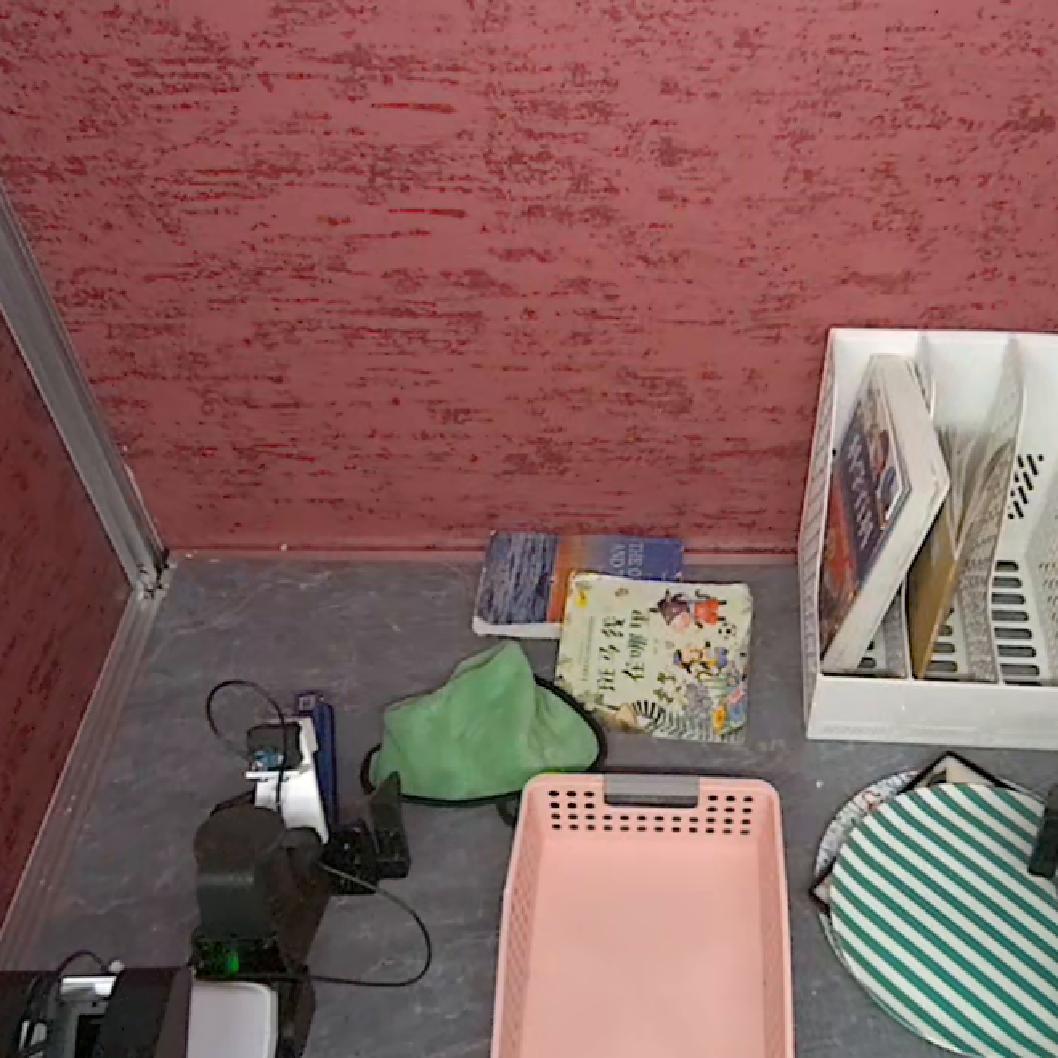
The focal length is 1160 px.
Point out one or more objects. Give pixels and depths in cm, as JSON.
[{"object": "white spined book", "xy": [891, 487], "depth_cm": 95.5}, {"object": "white file organiser", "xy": [1001, 540], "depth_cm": 105.2}, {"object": "yellow cover comic book", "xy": [959, 548], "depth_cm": 92.2}]
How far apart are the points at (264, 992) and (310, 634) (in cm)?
55.1
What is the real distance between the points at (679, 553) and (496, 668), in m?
0.272
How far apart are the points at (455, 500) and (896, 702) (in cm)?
50.7
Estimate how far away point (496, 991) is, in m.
0.842
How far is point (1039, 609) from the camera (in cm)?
118.7
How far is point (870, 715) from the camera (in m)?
1.058
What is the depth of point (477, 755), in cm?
103.0
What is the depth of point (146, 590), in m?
1.255
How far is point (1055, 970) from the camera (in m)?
0.912
